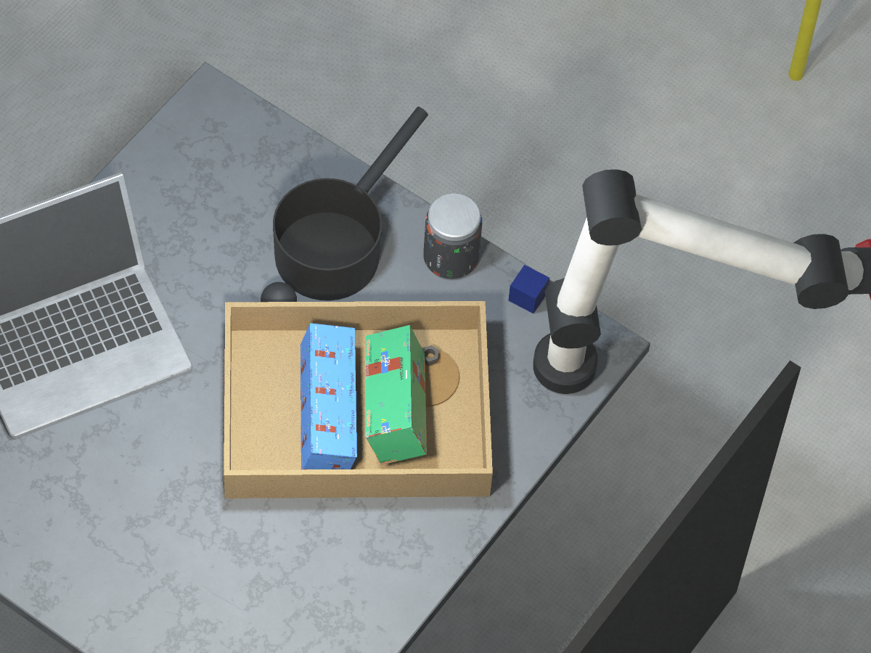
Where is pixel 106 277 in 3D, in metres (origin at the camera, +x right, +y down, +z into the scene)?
(-0.514, -0.077, 4.749)

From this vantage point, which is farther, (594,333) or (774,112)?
(774,112)

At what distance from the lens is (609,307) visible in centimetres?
549.1

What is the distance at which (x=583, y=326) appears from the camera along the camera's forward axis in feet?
14.873

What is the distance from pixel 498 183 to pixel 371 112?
28.1cm

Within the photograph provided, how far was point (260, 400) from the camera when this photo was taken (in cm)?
466.5

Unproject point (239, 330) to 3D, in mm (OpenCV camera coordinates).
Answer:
(-304, 6, 4726)

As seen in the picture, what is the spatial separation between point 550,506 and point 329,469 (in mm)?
839

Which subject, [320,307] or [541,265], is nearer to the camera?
[320,307]

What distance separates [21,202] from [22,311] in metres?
0.871

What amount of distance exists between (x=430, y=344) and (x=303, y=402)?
0.233m

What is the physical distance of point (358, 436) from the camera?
182.68 inches

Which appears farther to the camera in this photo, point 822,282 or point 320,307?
point 320,307

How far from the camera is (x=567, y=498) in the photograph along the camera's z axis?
5289 mm

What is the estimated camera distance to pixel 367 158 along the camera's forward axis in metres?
5.634

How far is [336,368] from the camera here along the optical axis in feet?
15.147

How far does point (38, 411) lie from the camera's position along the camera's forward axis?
463.0cm
